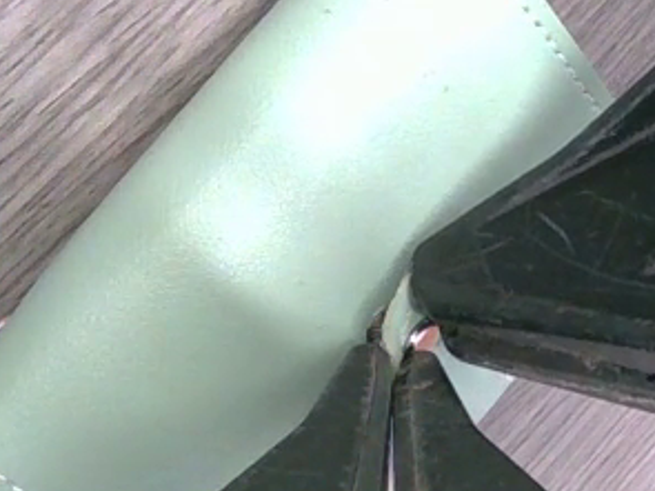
Q: What's the z-distance of the spot at x=602, y=198 from the camera?
A) 4.9 in
B) 7.0 in
A: A
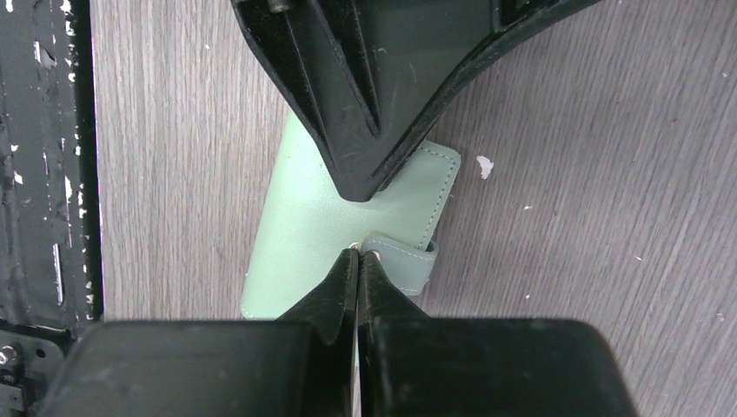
Q: What's the z-distance of the spot at x=193, y=41 from the camera?
A) 4.4 in
B) 10.1 in
C) 6.6 in
D) 15.2 in
A: C
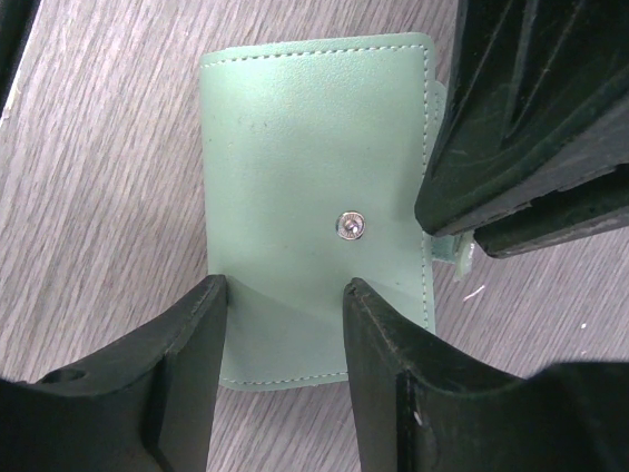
Q: What's the z-distance of the spot at x=157, y=462 from the camera?
A) 4.7 in
B) 2.8 in
A: B
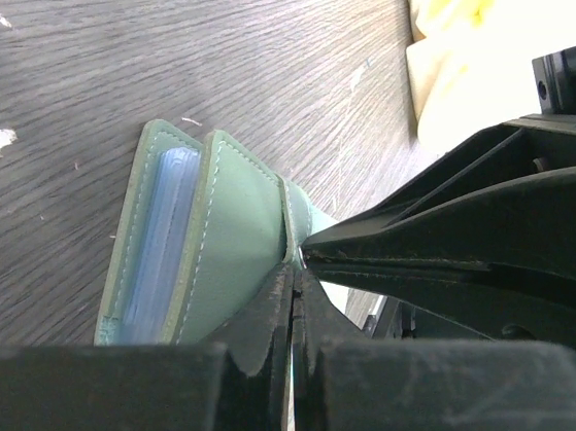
Q: What's the z-distance of the spot at x=414, y=13 from the camera?
A) 16.1 in
B) 35.2 in
A: A
